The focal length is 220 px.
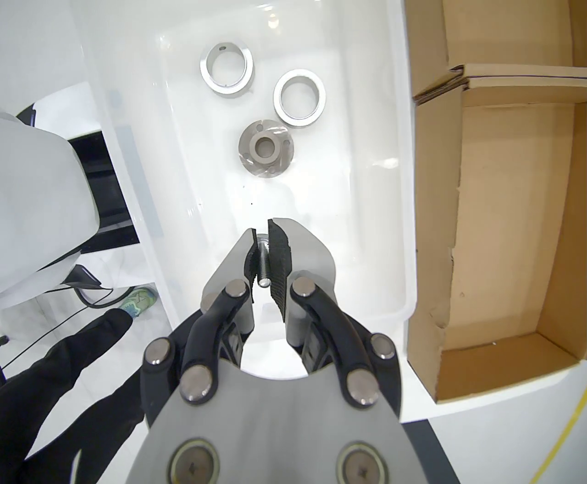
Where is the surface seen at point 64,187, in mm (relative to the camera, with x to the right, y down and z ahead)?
(-258, -58, 256)

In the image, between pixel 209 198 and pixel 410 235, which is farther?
pixel 209 198

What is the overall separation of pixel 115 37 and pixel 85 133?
466 mm

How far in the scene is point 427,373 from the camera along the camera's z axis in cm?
23.9

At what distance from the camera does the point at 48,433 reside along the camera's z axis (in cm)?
146.2

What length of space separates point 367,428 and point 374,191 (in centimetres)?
22.3

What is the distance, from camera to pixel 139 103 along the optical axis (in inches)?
8.57

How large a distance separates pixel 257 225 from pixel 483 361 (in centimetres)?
33.7

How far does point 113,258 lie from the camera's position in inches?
24.86

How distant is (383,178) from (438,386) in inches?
9.90

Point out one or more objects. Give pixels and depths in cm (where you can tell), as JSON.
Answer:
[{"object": "flange", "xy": [265, 147], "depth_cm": 20.8}, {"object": "bolt", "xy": [262, 264], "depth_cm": 12.3}, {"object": "clear tray", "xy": [403, 192]}]

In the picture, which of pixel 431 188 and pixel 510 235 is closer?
pixel 431 188

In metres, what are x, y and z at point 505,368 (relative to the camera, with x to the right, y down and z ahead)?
(0.280, 0.165, 0.245)

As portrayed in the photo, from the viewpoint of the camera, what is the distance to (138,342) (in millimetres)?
1146

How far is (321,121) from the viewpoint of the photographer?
219 millimetres

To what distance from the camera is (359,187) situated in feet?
0.771

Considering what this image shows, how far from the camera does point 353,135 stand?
0.221 meters
